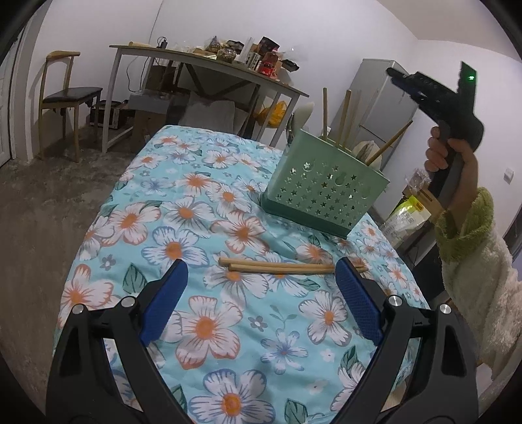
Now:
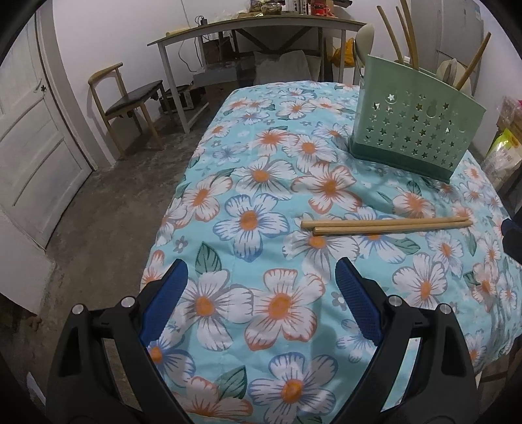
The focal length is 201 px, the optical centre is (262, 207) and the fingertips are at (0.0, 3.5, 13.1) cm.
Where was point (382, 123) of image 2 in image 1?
[295, 186]
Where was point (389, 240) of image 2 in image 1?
[293, 279]
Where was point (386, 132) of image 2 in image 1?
[296, 193]
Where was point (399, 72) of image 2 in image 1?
[321, 147]
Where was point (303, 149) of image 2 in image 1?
[224, 197]
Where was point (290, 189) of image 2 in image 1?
[209, 229]
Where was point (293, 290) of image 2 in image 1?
[215, 315]
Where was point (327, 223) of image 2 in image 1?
[241, 261]
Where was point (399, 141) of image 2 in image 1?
[306, 202]
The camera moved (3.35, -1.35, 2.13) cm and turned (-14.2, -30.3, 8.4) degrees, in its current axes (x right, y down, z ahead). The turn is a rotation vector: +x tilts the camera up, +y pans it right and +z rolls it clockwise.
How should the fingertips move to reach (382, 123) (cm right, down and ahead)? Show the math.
In image 1: (295, 186)
Lens distortion: too large to triangulate
Depth by eye: about 19.7 cm
Right of the camera: about 14.7 cm
Down from the camera: about -10.3 cm
From the fingertips = (right, down, depth) - fingertips = (14.7, -10.3, 19.7) - (0.0, 3.5, 13.1) = (14.7, -13.8, 6.6) cm
Between the fingers? no
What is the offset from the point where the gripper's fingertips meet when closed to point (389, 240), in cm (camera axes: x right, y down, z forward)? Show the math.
In image 1: (293, 279)
Lens distortion: too large to triangulate
Depth by eye: about 16.2 cm
Right of the camera: about 12.2 cm
Down from the camera: about 3.1 cm
From the fingertips = (right, down, depth) - fingertips = (12.2, 3.1, 16.2) - (0.0, 3.5, 13.1) = (12.2, -0.4, 3.1) cm
Between the fingers? no
